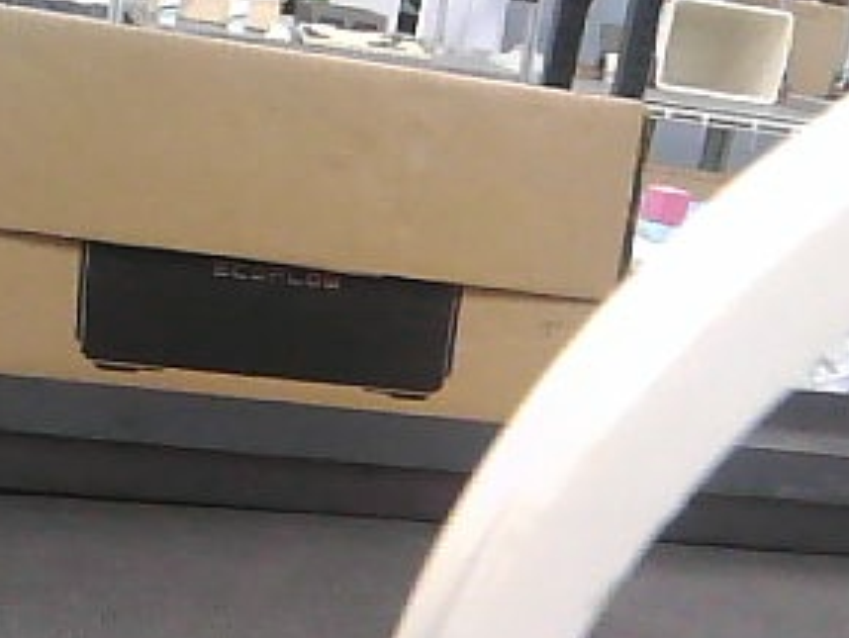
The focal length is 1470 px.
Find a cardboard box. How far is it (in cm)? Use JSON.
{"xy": [146, 209], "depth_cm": 88.3}
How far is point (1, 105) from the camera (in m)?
0.852
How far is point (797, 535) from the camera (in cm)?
100.8
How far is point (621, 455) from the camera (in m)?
0.088
